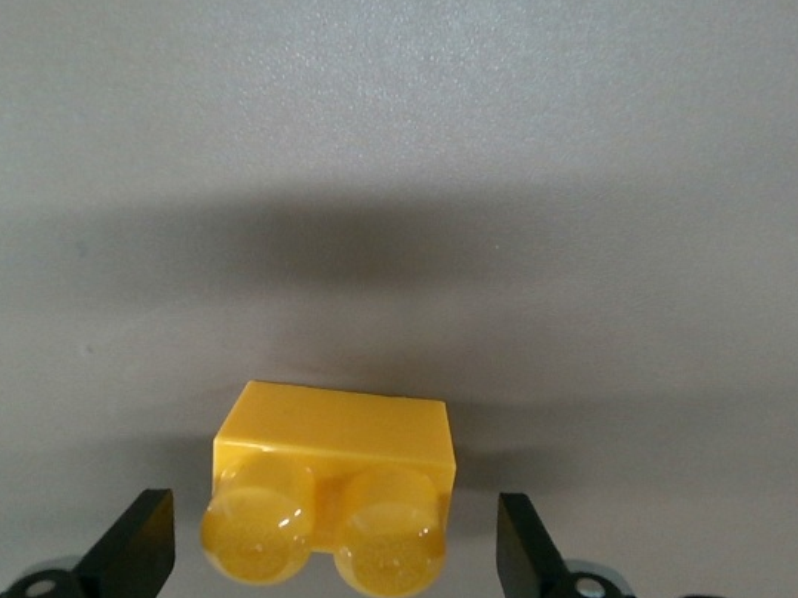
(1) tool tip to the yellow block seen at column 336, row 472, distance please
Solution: 24 mm away.
